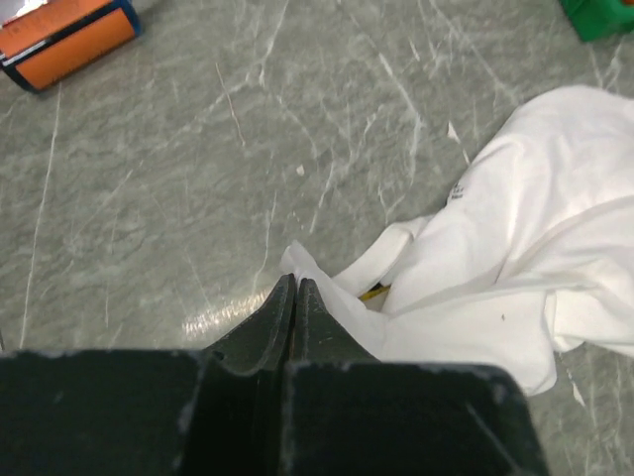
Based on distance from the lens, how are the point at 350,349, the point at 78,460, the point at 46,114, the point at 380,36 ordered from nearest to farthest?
1. the point at 78,460
2. the point at 350,349
3. the point at 46,114
4. the point at 380,36

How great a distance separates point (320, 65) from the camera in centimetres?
43.9

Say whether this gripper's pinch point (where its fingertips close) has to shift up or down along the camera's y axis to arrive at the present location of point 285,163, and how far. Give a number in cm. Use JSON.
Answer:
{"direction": "up", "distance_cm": 10.0}

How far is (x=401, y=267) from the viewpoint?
0.37 m

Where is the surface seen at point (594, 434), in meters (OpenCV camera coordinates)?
(0.276, 0.192, 0.379)

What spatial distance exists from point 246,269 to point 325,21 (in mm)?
303

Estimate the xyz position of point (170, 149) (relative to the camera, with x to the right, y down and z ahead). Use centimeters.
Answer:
(-15.3, -9.6, 40.8)

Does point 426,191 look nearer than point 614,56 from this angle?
Yes

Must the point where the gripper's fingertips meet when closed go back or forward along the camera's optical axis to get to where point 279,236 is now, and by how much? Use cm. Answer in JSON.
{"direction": "forward", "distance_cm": 24.8}

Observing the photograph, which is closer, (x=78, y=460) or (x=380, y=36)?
(x=78, y=460)

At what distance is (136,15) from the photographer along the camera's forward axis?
40.3 cm

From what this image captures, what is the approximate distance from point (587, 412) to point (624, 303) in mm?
114

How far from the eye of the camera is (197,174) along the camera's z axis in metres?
0.40

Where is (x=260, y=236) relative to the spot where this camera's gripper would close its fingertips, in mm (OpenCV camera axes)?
(-51, -22, 247)

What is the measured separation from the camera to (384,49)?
448mm

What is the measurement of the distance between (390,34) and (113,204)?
1.195ft

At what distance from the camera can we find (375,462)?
0.095 ft

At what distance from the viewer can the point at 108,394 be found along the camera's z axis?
3.2 centimetres

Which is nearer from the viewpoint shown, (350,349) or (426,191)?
(350,349)

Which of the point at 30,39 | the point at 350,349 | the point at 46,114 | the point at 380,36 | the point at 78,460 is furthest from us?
the point at 380,36

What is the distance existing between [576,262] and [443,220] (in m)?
0.13

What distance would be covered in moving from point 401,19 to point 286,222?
0.28 m

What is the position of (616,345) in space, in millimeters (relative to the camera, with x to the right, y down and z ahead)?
(304, 106, 388)

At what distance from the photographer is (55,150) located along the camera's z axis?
40.0cm

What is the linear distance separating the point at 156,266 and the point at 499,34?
47.6cm

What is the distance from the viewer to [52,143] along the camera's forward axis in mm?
401

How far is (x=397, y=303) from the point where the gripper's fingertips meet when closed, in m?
0.22
